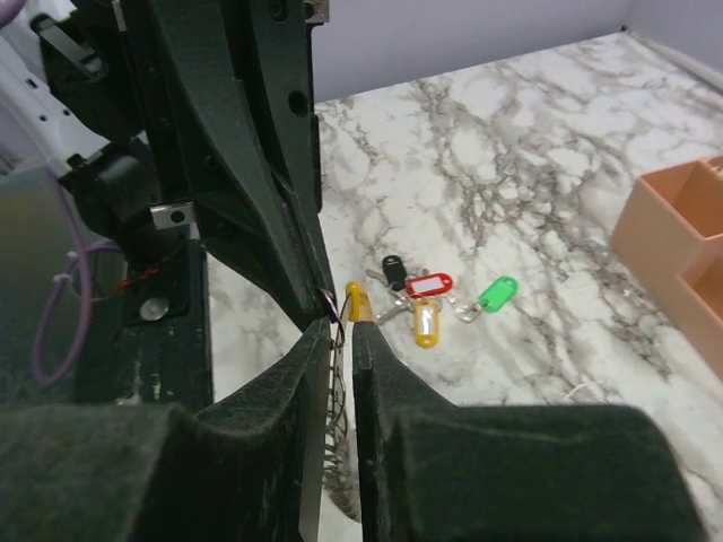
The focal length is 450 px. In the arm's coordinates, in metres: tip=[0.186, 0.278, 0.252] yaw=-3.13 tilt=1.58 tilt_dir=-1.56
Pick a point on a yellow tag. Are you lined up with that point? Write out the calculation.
Yellow tag: pixel (425, 307)
Going straight down, the gripper lands at: (381, 502)
Offset right in the image ≈ 0.049 m
Offset up in the image ≈ 0.166 m
Image right, in the arm's axes = (cos(yaw), sin(yaw)) = (cos(-3.13), sin(-3.13)) = (-1.000, -0.012)
Image up, in the arm's axes = (-sin(yaw), cos(yaw)) = (0.012, -1.000)
Move = offset right · image right + offset up · image up = 0.049 · (-1.000, -0.012) + 0.166 · (0.012, -1.000) = (-0.047, -0.167) m
Goal = tip + move = (0.186, 0.278) + (-0.047, -0.167) = (0.139, 0.111) m
Length of the move = √((-0.047)² + (-0.167)²) = 0.173 m
Lined up (within 0.02 m)? 0.173 ≥ 0.02, so no
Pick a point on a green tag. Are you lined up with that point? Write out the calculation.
Green tag: pixel (503, 288)
Going straight down, the gripper lands at: (381, 502)
Offset right in the image ≈ 0.127 m
Offset up in the image ≈ 0.185 m
Image right, in the arm's axes = (cos(yaw), sin(yaw)) = (cos(-3.13), sin(-3.13)) = (-1.000, -0.012)
Image up, in the arm's axes = (-sin(yaw), cos(yaw)) = (0.012, -1.000)
Move = offset right · image right + offset up · image up = 0.127 · (-1.000, -0.012) + 0.185 · (0.012, -1.000) = (-0.125, -0.187) m
Goal = tip + move = (0.186, 0.278) + (-0.125, -0.187) = (0.061, 0.091) m
Length of the move = √((-0.125)² + (-0.187)²) = 0.225 m
Lined up (within 0.02 m)? 0.225 ≥ 0.02, so no
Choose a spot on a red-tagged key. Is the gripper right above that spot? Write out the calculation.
Red-tagged key: pixel (437, 282)
Going straight down, the gripper lands at: (381, 502)
Offset right in the image ≈ 0.065 m
Offset up in the image ≈ 0.196 m
Image right, in the arm's axes = (cos(yaw), sin(yaw)) = (cos(-3.13), sin(-3.13)) = (-1.000, -0.012)
Image up, in the arm's axes = (-sin(yaw), cos(yaw)) = (0.012, -1.000)
Move = offset right · image right + offset up · image up = 0.065 · (-1.000, -0.012) + 0.196 · (0.012, -1.000) = (-0.063, -0.197) m
Goal = tip + move = (0.186, 0.278) + (-0.063, -0.197) = (0.123, 0.081) m
Length of the move = √((-0.063)² + (-0.197)²) = 0.207 m
Lined up (within 0.02 m)? 0.207 ≥ 0.02, so no
